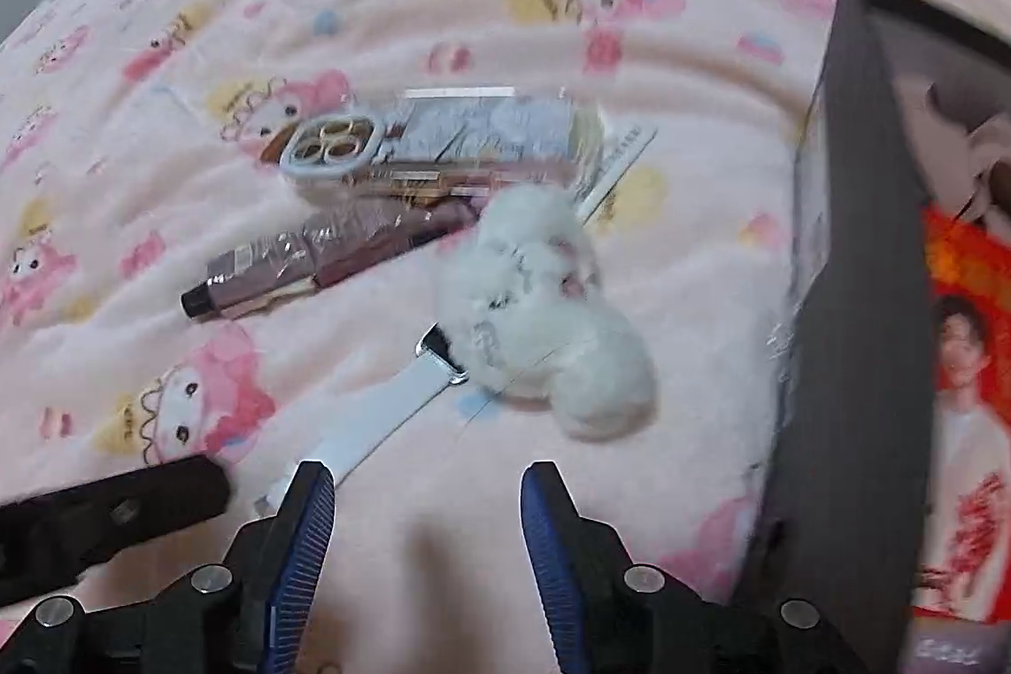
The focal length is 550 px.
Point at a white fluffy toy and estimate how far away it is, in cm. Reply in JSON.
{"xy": [528, 324], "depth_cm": 16.4}
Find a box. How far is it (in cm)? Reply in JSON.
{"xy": [838, 537], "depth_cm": 9.0}
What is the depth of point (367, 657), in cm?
15.1
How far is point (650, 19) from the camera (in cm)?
24.9
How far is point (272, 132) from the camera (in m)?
0.29
